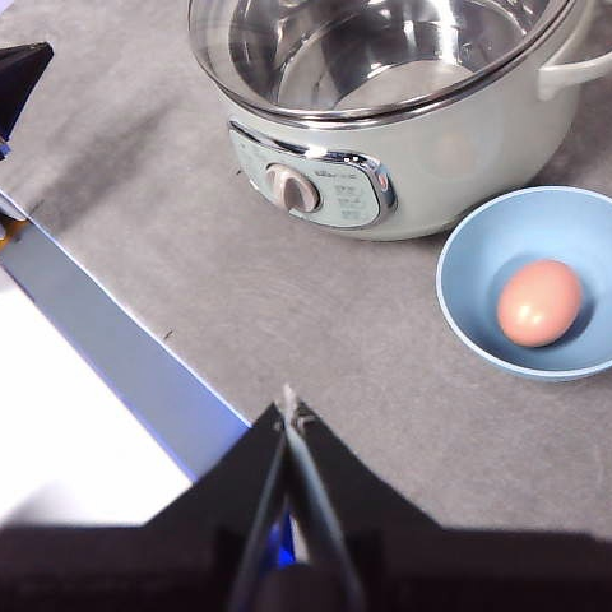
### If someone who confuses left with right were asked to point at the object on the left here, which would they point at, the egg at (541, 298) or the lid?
the egg

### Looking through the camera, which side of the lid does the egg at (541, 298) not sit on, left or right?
left

